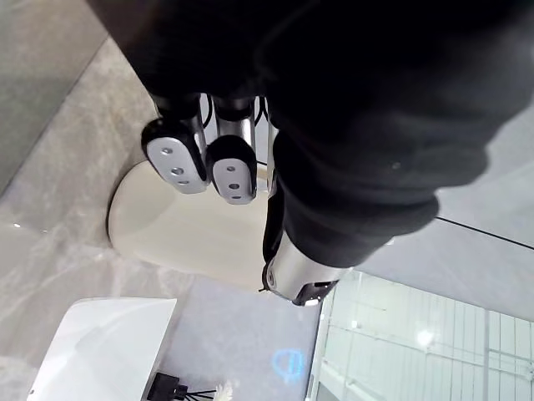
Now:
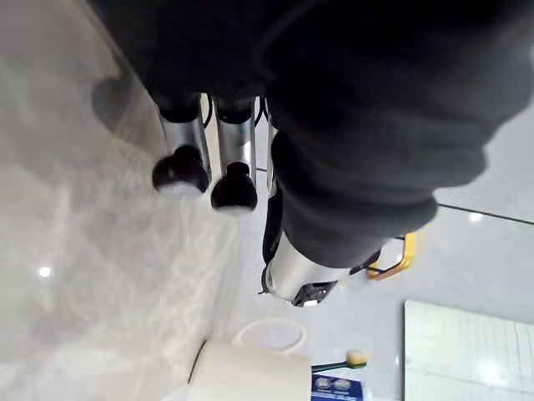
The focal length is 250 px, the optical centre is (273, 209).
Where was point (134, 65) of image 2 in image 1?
on the gripper
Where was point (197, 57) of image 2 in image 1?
on the gripper
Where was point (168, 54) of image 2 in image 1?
on the gripper
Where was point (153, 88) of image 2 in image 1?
on the gripper
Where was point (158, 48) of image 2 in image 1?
on the gripper
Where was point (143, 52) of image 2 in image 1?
on the gripper
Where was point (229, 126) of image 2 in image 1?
on the gripper
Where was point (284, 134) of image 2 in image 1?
on the gripper
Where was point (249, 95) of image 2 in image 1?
on the gripper
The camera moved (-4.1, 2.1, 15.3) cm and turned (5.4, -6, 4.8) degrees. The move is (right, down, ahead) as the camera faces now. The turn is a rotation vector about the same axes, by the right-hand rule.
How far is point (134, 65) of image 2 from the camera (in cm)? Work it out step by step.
Same point in image 1: it moves with the camera, so can't triangulate
Estimated depth ≈ 6.9 cm
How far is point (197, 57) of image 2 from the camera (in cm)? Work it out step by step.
Same point in image 1: it moves with the camera, so can't triangulate
Estimated depth ≈ 6.4 cm
